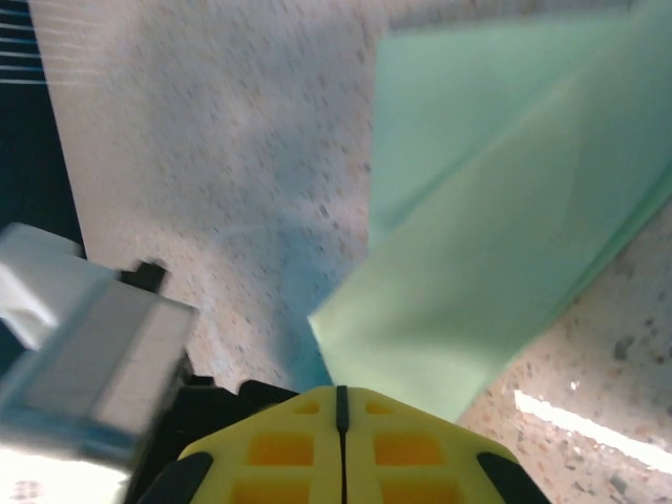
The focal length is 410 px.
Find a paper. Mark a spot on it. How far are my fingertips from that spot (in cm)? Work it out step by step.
Where the fingertips would meet: at (343, 408), depth ~ 9.3 cm
Paper: at (523, 137), depth ~ 8.7 cm
Forward = object depth - fingertip depth = 8.7 - 9.3 = -0.6 cm
Right of the fingertips ~ 3.8 cm
Down from the fingertips ~ -6.0 cm
Straight-line distance = sqrt(forward**2 + right**2 + down**2) = sqrt((-0.6)**2 + 3.8**2 + (-6.0)**2) = 7.1 cm
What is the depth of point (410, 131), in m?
0.11
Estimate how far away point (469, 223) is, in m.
0.09
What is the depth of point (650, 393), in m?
0.08
